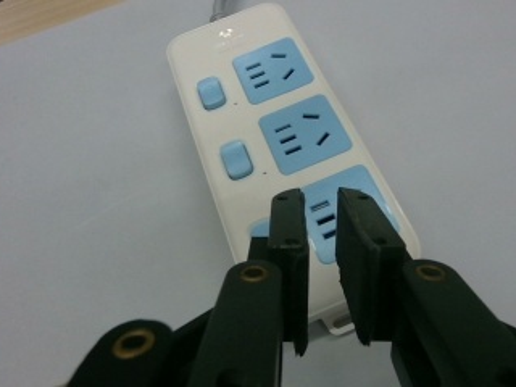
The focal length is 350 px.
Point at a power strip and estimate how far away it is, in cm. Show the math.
Position in the image: (278, 141)
Edge pixels: (218, 209), (354, 130)
Size in the image = √((354 − 218)² + (209 − 130)²) = 157 px
Actual size ≈ 7.0 cm
Distance from the camera = focal length × actual size ÷ size in the image = 350 × 7.0 ÷ 157 = 15.6 cm
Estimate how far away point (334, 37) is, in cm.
22.2
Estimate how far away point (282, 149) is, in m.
0.158
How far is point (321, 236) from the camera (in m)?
0.140
